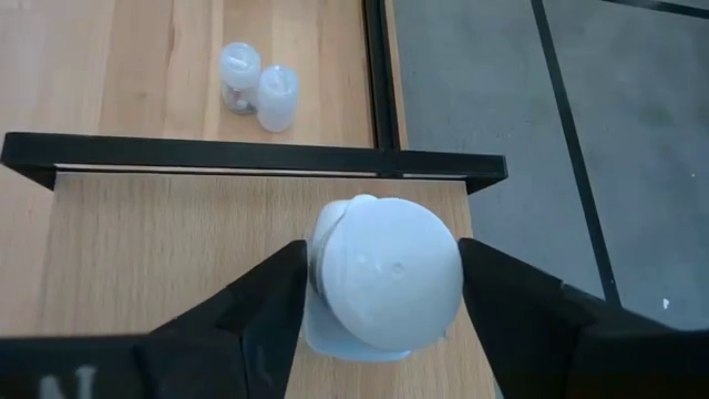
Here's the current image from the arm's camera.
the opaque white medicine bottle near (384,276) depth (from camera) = 8.8 centimeters
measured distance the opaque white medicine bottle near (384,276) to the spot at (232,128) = 27.9 centimeters
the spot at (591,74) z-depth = 174.9 centimeters
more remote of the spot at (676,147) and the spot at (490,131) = the spot at (676,147)
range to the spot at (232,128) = 32.7 centimeters
